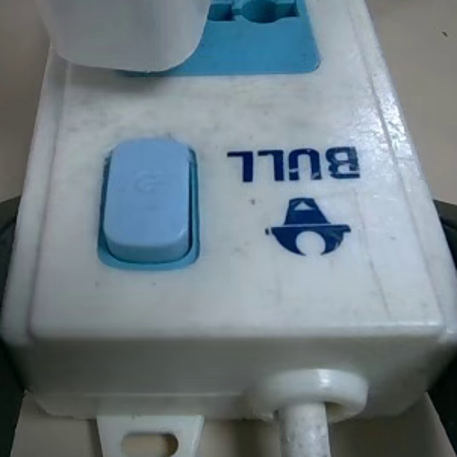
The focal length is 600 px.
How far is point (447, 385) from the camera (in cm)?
7.6
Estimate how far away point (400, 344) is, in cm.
6.9
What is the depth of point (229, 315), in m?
0.071
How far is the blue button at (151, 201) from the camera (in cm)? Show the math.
Actual span ≈ 1.1 cm
Edge pixels: (105, 201), (189, 201)
Apparent span = 189 - 105 = 84 px
Distance = focal length · actual span / apparent span = 600 · 1.1 / 84 = 7.9 cm
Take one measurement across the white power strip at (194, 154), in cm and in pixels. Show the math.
Actual span ≈ 5.9 cm
Edge pixels: (20, 213), (391, 88)
Apparent span = √((391 - 20)² + (213 - 88)²) = 391 px
